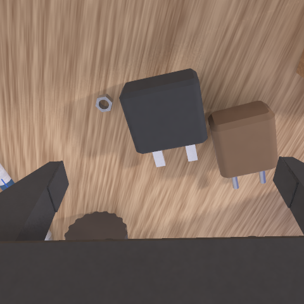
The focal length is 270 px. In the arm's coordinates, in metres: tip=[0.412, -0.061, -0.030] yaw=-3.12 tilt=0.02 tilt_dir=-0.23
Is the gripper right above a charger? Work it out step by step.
Charger: at (165, 113)
Spot straight below the gripper: (169, 128)
Gap right in the picture ≈ -0.002 m
Gap up in the picture ≈ 0.009 m
Picture right, in the arm's axes = (cos(yaw), sin(yaw)) = (cos(-3.12), sin(-3.12)) = (-1.000, -0.022)
Picture up, in the arm's axes = (-sin(yaw), cos(yaw)) = (0.022, -1.000)
Move = gap right * picture right + gap up * picture up = -0.002 * (-1.000, -0.022) + 0.009 * (0.022, -1.000) = (0.002, -0.009) m
Target = tip + move = (0.412, -0.061) + (0.002, -0.009) = (0.414, -0.070) m
Length of the move = sqrt(0.002^2 + (-0.009)^2) = 0.009 m
Lined up (within 0.02 m)? 0.009 < 0.02, so yes
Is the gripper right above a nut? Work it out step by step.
Nut: at (100, 106)
Spot straight below the gripper: (169, 128)
Gap right in the picture ≈ -0.043 m
Gap up in the picture ≈ 0.006 m
Picture right, in the arm's axes = (cos(yaw), sin(yaw)) = (cos(-3.12), sin(-3.12)) = (-1.000, -0.022)
Picture up, in the arm's axes = (-sin(yaw), cos(yaw)) = (0.022, -1.000)
Move = gap right * picture right + gap up * picture up = -0.043 * (-1.000, -0.022) + 0.006 * (0.022, -1.000) = (0.043, -0.005) m
Target = tip + move = (0.412, -0.061) + (0.043, -0.005) = (0.455, -0.066) m
Length of the move = sqrt(0.043^2 + (-0.005)^2) = 0.043 m
Lined up (within 0.02 m)? 0.043 >= 0.02, so no
